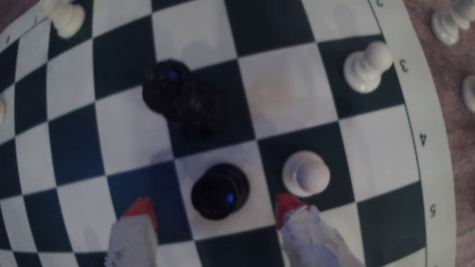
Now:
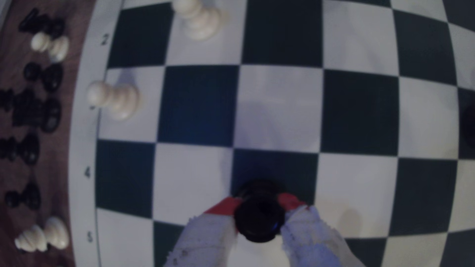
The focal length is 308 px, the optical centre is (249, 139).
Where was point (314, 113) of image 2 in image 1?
[48, 157]
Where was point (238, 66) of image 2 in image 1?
[14, 137]
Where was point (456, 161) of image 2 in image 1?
[171, 161]
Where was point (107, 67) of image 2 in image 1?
out of view
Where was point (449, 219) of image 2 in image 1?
[188, 225]
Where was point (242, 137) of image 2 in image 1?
[23, 186]
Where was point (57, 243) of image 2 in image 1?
out of view
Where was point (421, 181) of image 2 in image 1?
[134, 191]
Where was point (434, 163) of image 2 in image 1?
[143, 170]
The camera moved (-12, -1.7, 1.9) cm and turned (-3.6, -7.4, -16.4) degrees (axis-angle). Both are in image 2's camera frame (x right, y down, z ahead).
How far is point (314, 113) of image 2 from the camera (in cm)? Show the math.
Match in image 1: (48, 157)
Lens distortion: too large to triangulate
Depth by eye: about 12.9 cm
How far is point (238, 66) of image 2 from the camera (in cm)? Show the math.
Match in image 1: (14, 137)
Lens distortion: too large to triangulate
Depth by eye: about 13.5 cm
